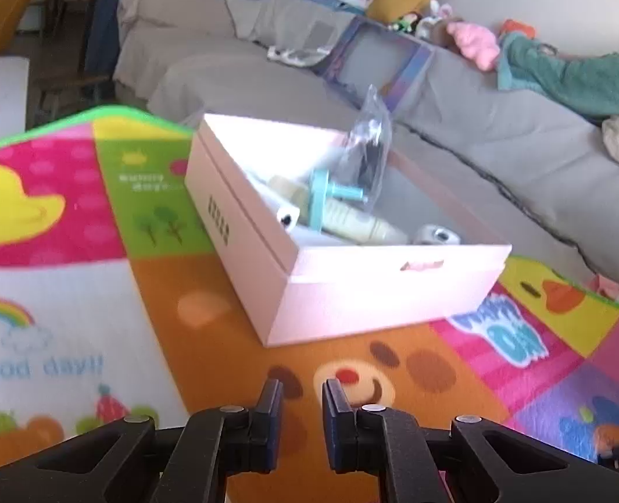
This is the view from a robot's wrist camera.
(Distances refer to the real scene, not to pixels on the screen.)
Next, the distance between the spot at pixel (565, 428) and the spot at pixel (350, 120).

100.1 cm

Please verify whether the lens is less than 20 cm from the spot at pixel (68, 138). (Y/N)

N

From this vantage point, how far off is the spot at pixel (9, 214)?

27.0 cm

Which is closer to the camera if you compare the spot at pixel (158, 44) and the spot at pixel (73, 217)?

the spot at pixel (73, 217)

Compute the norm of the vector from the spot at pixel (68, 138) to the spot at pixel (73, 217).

14.6 cm

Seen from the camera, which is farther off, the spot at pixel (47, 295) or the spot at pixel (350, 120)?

the spot at pixel (350, 120)

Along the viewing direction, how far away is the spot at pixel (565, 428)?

26.4 cm

